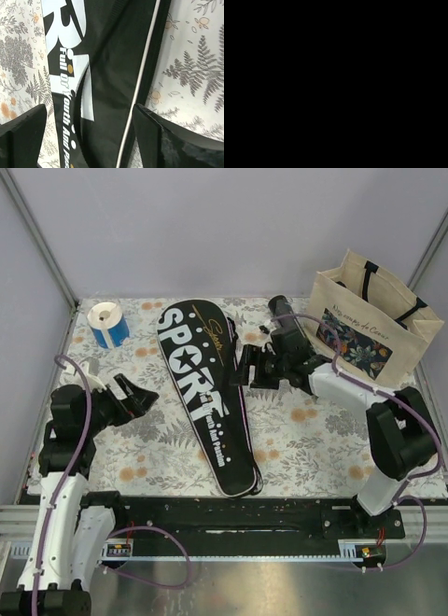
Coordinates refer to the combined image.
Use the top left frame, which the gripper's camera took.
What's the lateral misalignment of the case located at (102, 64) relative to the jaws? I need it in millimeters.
17 mm right.
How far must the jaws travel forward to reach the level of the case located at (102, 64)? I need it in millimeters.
Approximately 81 mm.
